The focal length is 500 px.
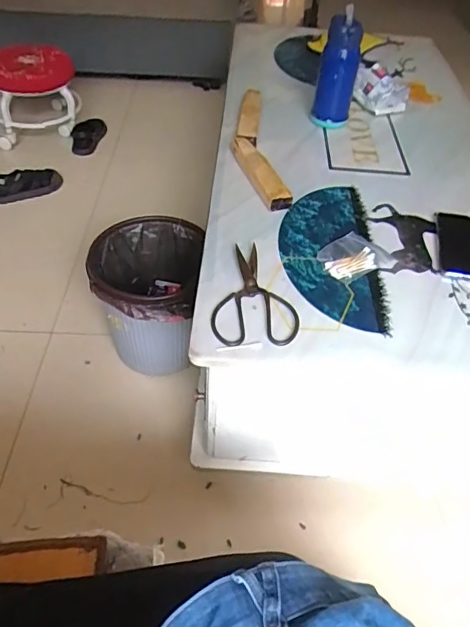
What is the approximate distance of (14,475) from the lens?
91.4 cm

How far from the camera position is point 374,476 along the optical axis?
0.831m

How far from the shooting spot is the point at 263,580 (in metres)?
0.391

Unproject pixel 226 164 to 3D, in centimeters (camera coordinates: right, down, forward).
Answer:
(-1.6, -28.3, 94.9)

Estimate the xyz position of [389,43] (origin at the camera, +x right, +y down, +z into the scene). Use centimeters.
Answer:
(46.5, -81.2, 149.7)

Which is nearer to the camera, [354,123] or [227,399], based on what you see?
[227,399]

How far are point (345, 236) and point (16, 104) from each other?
53.78 inches

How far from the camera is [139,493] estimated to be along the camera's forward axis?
35.66 inches

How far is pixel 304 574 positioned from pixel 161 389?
68.7cm

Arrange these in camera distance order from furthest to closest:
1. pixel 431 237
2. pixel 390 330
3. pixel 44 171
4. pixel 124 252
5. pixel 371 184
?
pixel 44 171 → pixel 124 252 → pixel 371 184 → pixel 431 237 → pixel 390 330

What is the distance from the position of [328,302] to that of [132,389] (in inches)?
20.92

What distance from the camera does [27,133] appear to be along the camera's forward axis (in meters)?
1.689

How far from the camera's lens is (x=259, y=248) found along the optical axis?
78.2 cm

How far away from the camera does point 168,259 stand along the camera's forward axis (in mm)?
1089

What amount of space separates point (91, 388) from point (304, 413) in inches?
20.38

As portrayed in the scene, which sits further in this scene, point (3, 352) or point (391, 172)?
point (3, 352)

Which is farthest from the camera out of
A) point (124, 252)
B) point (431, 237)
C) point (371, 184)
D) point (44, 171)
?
point (44, 171)

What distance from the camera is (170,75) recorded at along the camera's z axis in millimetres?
2086

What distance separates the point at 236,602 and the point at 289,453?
0.461 m

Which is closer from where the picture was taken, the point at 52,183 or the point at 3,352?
the point at 3,352

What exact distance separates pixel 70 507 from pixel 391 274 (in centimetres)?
68.0

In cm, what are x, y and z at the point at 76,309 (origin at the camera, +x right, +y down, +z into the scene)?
(-38.0, -1.1, 119.1)

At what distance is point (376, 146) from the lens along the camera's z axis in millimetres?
1048
